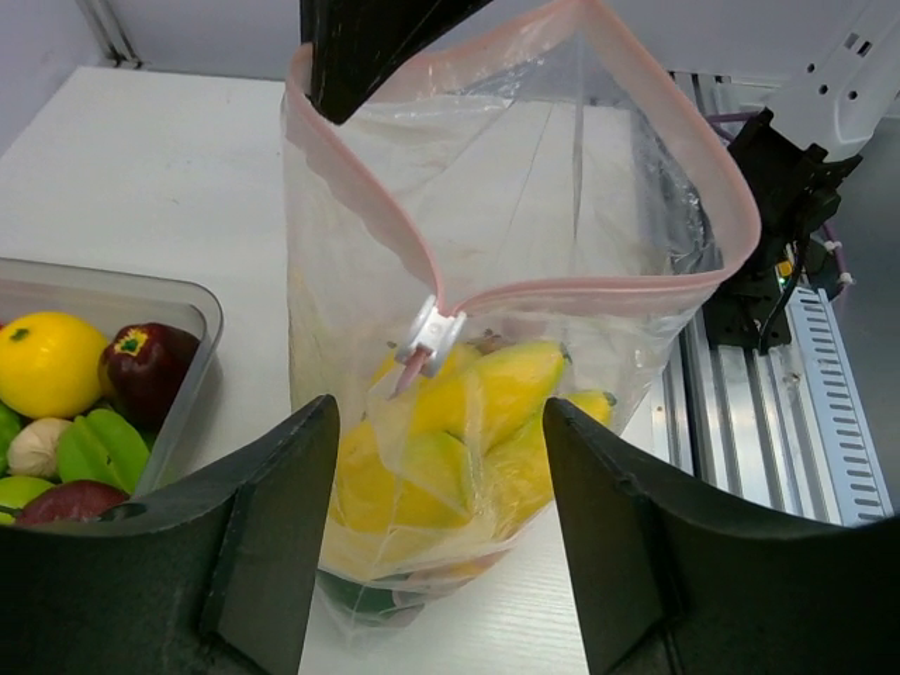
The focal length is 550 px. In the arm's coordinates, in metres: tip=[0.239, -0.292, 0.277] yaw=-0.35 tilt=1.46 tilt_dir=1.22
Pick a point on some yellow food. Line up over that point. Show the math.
Yellow food: pixel (51, 350)
Going straight down, the gripper lands at: (445, 476)
Offset right in the image: about -0.288 m
Offset up in the image: about 0.145 m
Image right, in the arm's axes = (cos(yaw), sin(yaw)) = (cos(-0.35), sin(-0.35)) = (0.939, -0.343)
Image up, in the arm's axes = (-sin(yaw), cos(yaw)) = (0.343, 0.939)
Move = offset right * image right + offset up * image up = -0.288 * (0.939, -0.343) + 0.145 * (0.343, 0.939) = (-0.221, 0.235) m
Goal = tip + move = (0.239, -0.292) + (-0.221, 0.235) = (0.018, -0.057) m
Distance to move = sqrt((-0.221)^2 + 0.235^2) = 0.323 m
Lined up before the move (within 0.02 m)? 0.323 >= 0.02, so no
